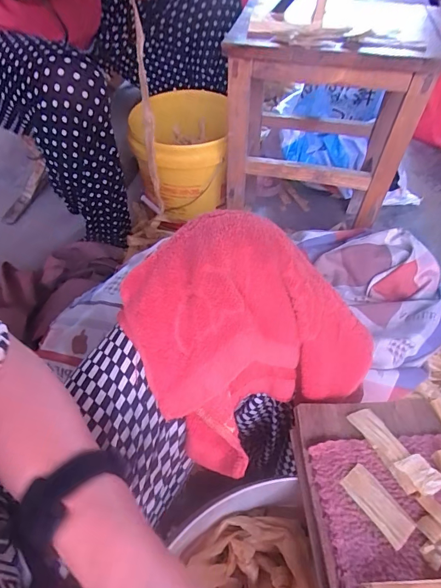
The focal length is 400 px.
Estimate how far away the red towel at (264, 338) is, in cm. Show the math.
Endpoints: (206, 213), (346, 398)
Physical size: about 20.4 cm
Size in the image = sqrt((346 - 206)^2 + (398 - 213)^2) = 232 px
Depth = focal length * physical size / size in the image = 400 * 20.4 / 232 = 35.2 cm
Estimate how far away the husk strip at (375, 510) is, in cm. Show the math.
Endpoints: (349, 471), (408, 540)
Physical size: about 7.1 cm
Size in the image = sqrt((408 - 349)^2 + (540 - 471)^2) = 91 px
Depth = focal length * physical size / size in the image = 400 * 7.1 / 91 = 31.2 cm
